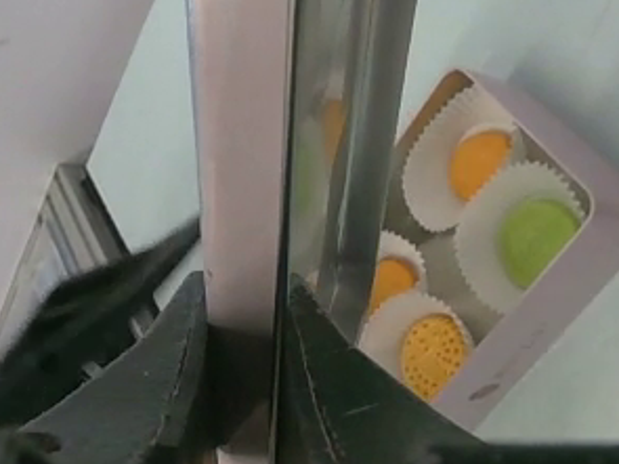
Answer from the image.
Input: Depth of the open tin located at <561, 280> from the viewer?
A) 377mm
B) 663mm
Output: A) 377mm
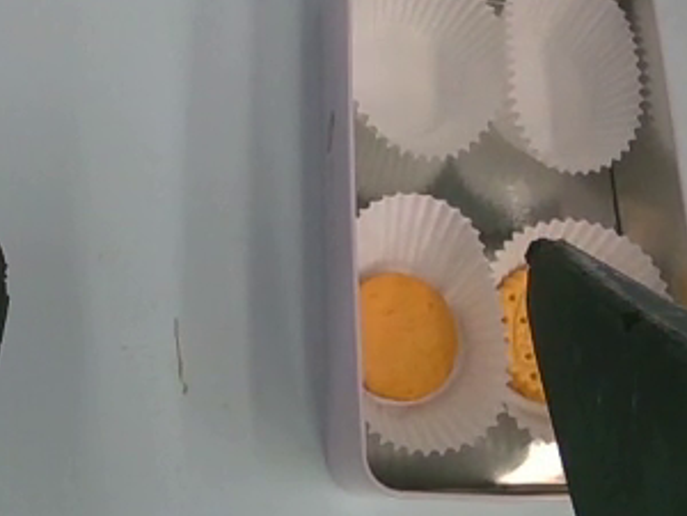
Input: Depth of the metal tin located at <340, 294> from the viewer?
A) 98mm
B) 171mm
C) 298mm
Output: C) 298mm
